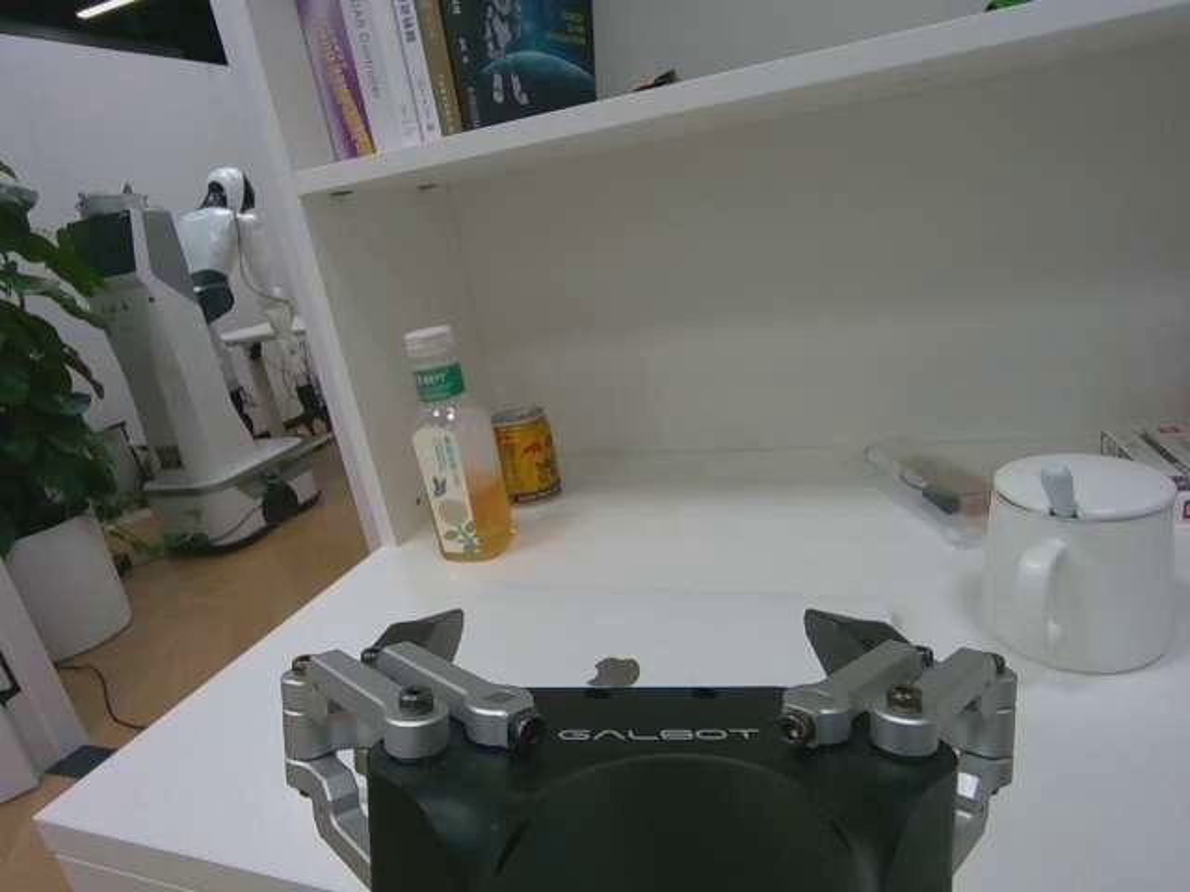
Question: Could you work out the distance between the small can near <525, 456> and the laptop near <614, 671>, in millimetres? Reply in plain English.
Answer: Measured in 3D, the distance from the small can near <525, 456> to the laptop near <614, 671> is 326 millimetres.

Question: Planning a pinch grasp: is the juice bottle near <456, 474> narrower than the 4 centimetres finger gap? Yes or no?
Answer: no

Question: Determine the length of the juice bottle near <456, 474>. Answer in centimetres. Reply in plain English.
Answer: The estimated length of the juice bottle near <456, 474> is 20.3 centimetres.

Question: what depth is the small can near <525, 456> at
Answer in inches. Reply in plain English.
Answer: Measured from the camera, the small can near <525, 456> is 28.6 inches away.

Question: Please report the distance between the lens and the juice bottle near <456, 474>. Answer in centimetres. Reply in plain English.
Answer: The juice bottle near <456, 474> sits 61.5 centimetres from the camera.

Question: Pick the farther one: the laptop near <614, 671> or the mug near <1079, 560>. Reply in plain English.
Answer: In terms of distance to the camera, between the laptop near <614, 671> and the mug near <1079, 560> the larger belongs to the laptop.

